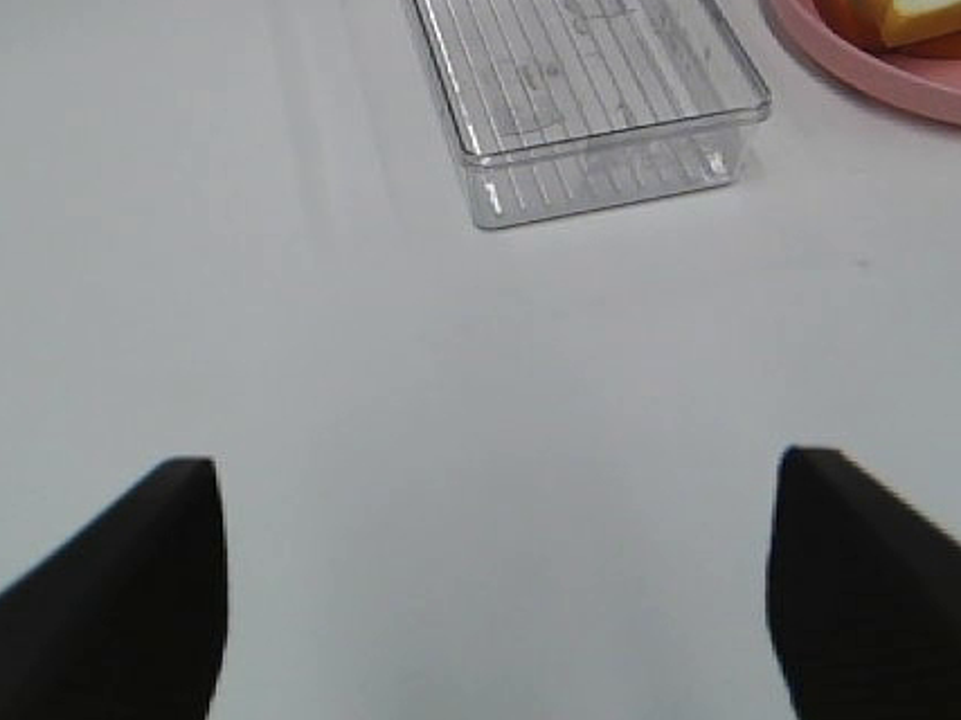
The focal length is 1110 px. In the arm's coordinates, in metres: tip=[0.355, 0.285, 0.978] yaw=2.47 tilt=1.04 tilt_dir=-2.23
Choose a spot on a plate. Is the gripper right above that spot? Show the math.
Plate: pixel (901, 82)
Going straight down, the gripper lands: below the picture
Error right in the picture: about 0.188 m
Error up in the picture: about 0.322 m
Picture right, in the arm's axes = (cos(yaw), sin(yaw)) = (cos(2.47), sin(2.47)) = (-0.783, 0.622)
Picture up, in the arm's axes = (-sin(yaw), cos(yaw)) = (-0.622, -0.783)
Move = error right * picture right + error up * picture up = 0.188 * (-0.783, 0.622) + 0.322 * (-0.622, -0.783) = (-0.347, -0.135) m
New position = tip + move = (0.355, 0.285) + (-0.347, -0.135) = (0.008, 0.150) m
Distance to move = sqrt((-0.347)^2 + (-0.135)^2) = 0.372 m
Lined up (within 0.02 m)? 0.372 >= 0.02, so no
